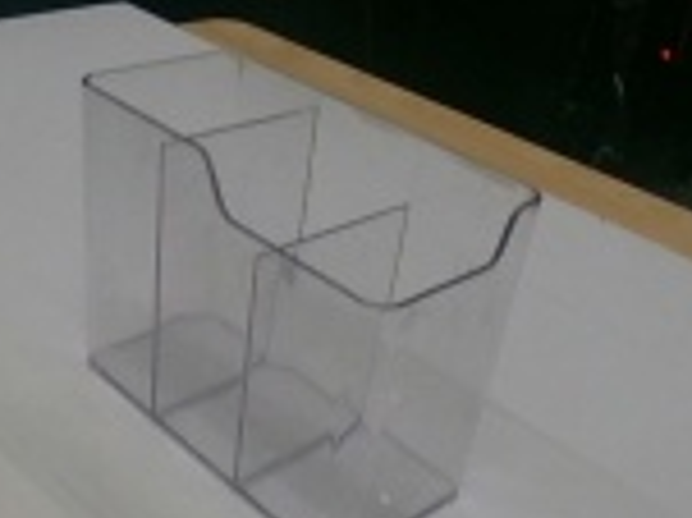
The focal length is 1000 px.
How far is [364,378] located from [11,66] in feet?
1.449

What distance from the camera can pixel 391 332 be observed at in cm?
23.6

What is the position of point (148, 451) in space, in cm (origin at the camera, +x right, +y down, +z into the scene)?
(-6.2, 6.1, 30.6)

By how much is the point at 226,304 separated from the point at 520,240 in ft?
0.258

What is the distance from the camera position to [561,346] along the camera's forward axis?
1.321ft

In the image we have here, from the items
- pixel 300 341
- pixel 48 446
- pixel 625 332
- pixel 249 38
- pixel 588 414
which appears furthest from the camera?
pixel 249 38

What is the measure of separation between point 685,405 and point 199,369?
190 millimetres

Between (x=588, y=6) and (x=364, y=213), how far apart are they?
163.1 centimetres

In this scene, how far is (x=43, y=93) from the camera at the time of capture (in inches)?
22.38

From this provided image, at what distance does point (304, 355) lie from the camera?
254 millimetres

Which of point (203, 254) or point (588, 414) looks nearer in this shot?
point (203, 254)

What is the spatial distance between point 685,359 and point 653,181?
1.980 meters

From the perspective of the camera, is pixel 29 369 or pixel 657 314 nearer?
pixel 29 369

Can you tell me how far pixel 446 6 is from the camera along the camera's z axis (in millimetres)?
1872

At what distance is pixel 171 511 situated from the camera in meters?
0.284

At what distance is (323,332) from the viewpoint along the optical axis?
246mm

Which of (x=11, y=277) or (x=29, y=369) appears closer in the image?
(x=29, y=369)

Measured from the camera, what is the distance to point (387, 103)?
68.0cm

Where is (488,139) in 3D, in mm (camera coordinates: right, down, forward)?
(86, -72, 640)

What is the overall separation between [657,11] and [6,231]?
198.8 centimetres

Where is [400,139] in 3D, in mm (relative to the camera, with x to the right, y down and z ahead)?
(15, -33, 293)

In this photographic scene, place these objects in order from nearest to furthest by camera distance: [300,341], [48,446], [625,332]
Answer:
[300,341]
[48,446]
[625,332]

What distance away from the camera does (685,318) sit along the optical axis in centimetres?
43.6
